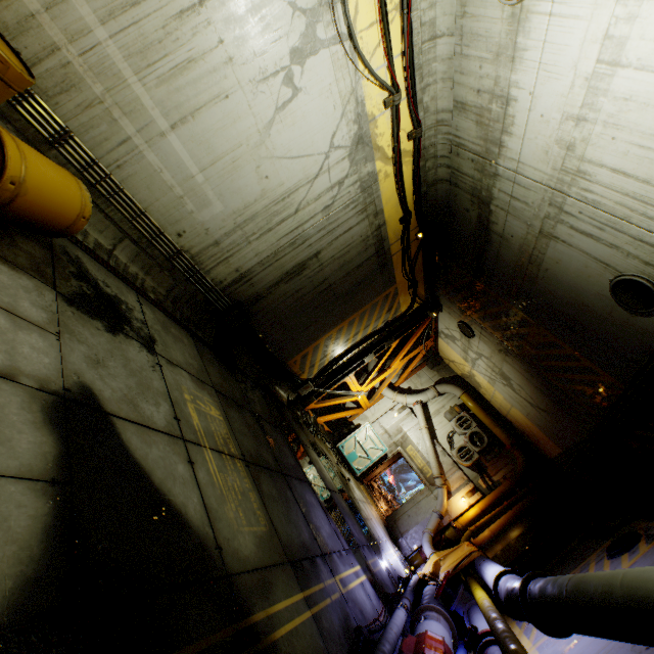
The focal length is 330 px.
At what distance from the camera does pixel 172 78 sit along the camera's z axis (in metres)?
4.51

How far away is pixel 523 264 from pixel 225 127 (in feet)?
23.2

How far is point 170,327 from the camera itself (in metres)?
5.91

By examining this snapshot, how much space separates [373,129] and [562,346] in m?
7.14

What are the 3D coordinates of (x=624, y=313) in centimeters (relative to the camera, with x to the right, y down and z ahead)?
(578, -27, 634)

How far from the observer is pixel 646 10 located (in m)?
3.72

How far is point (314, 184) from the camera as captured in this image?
676 cm

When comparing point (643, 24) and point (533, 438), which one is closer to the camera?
point (643, 24)

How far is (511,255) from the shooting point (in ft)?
26.4

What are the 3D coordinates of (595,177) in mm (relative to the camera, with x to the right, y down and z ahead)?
(4329, -2416, 5277)

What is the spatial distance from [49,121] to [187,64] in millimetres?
1915

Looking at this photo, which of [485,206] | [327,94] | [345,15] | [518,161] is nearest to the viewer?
[345,15]

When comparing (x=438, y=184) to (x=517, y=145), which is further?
(x=438, y=184)

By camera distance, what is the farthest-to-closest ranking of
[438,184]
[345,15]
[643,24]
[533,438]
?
[533,438] > [438,184] > [345,15] > [643,24]

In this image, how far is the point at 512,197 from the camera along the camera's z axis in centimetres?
693

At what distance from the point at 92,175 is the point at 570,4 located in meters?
6.86

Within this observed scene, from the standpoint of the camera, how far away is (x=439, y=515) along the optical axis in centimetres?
1331

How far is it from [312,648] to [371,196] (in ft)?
25.9

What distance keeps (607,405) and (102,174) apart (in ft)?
39.0

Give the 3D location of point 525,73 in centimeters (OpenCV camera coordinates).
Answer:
(316, -404, 521)

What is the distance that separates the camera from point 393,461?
56.4 ft

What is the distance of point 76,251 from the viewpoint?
4.49 meters

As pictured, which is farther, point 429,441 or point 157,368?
point 429,441
